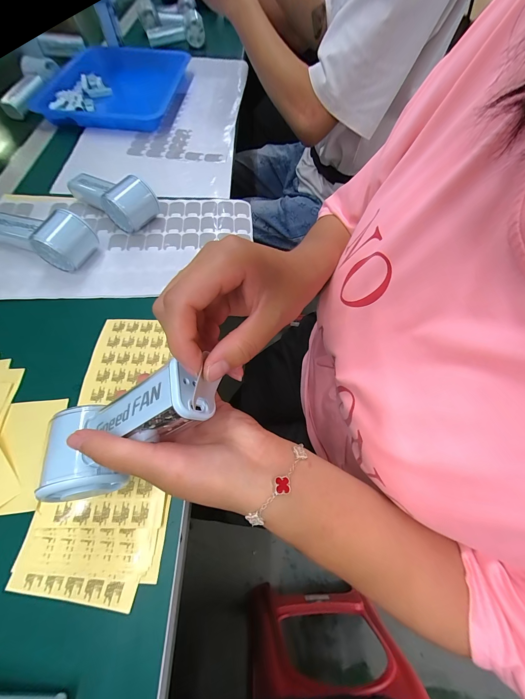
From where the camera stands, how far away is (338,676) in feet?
2.339

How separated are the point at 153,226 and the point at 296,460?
0.399 m

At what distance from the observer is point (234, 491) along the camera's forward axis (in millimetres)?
149

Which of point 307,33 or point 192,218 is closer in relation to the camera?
point 192,218

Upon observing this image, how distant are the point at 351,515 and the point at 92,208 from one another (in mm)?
526

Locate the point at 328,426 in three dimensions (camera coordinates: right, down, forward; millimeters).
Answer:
(86, 100, 347)

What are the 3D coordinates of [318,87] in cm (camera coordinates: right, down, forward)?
(8.2, -38.7, 39.4)

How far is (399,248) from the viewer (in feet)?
0.626

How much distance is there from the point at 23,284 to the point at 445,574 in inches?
21.09

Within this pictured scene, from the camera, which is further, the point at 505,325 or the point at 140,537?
the point at 140,537

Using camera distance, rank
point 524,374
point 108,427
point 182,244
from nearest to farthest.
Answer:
1. point 524,374
2. point 108,427
3. point 182,244

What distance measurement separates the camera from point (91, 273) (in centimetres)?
36.4

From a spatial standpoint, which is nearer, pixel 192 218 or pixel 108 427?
pixel 108 427

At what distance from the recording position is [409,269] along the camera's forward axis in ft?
0.624

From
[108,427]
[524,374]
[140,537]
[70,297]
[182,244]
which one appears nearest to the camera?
[524,374]

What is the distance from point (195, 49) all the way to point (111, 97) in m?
0.298

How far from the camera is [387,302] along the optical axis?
203mm

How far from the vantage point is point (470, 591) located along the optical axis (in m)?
0.185

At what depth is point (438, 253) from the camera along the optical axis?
0.587 ft

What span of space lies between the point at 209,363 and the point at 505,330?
17.0 centimetres

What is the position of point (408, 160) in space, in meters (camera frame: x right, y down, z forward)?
(0.114, -0.147, 0.208)

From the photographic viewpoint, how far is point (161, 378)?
0.524ft

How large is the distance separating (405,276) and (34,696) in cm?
39.4
